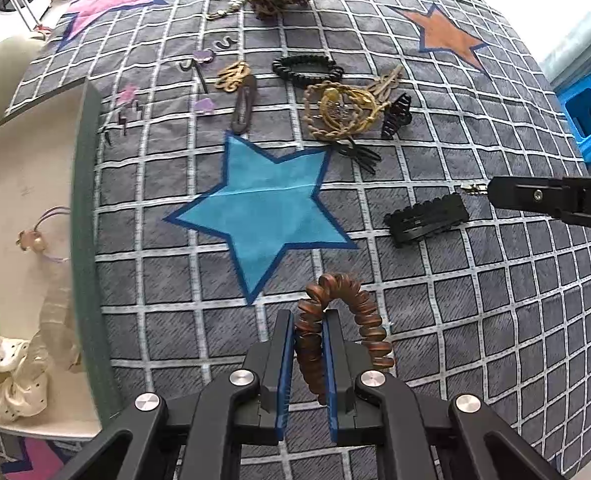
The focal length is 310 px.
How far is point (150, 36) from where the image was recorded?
26.4cm

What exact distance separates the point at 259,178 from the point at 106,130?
0.15m

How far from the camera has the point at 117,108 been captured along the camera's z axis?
0.23 metres

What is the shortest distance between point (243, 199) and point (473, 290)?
0.20 m

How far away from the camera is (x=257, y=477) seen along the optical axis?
6.87 inches

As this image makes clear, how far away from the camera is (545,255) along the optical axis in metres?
0.24

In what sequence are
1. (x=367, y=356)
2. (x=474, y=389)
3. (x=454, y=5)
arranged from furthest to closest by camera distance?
1. (x=454, y=5)
2. (x=474, y=389)
3. (x=367, y=356)

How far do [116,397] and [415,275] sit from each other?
0.24 metres

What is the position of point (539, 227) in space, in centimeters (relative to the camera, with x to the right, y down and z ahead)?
(25.2, -1.3, 24.5)

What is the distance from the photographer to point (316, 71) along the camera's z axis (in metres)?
0.26

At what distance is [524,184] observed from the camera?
12.5 centimetres

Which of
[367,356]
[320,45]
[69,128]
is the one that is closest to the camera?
[367,356]

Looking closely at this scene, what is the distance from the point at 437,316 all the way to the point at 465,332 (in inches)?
1.25

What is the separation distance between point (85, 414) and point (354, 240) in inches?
9.98

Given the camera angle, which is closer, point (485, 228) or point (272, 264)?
point (272, 264)

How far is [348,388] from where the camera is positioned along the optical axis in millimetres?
71

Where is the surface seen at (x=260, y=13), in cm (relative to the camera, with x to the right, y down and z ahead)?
(-3.9, -23.8, 25.8)

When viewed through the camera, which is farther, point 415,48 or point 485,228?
point 415,48

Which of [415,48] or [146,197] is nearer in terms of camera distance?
[146,197]

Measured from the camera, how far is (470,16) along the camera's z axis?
1.106ft

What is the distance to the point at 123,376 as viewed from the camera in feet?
0.60

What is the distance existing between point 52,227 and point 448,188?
34.4cm

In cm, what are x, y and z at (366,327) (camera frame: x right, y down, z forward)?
(3.0, 3.7, 12.3)
